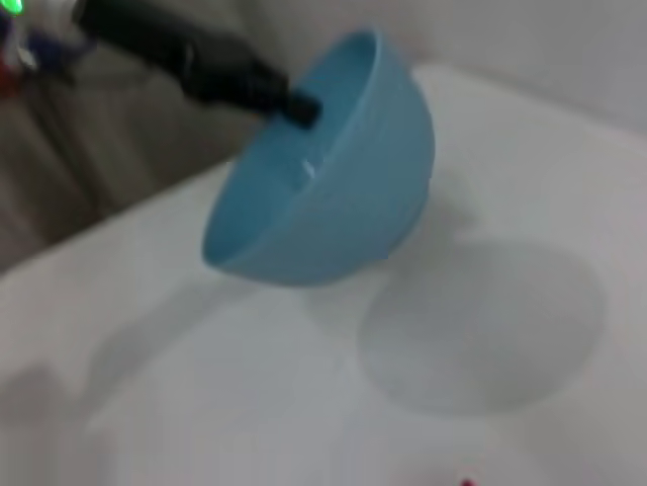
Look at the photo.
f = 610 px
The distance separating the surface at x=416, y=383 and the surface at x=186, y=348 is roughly 19.2 cm.
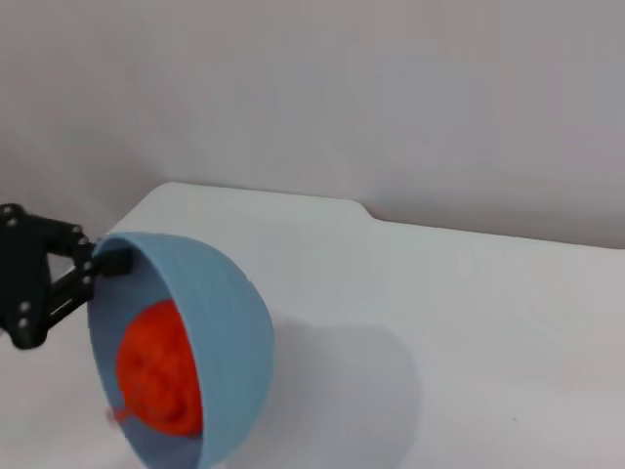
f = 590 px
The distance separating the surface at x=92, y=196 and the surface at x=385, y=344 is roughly 70.1 cm.
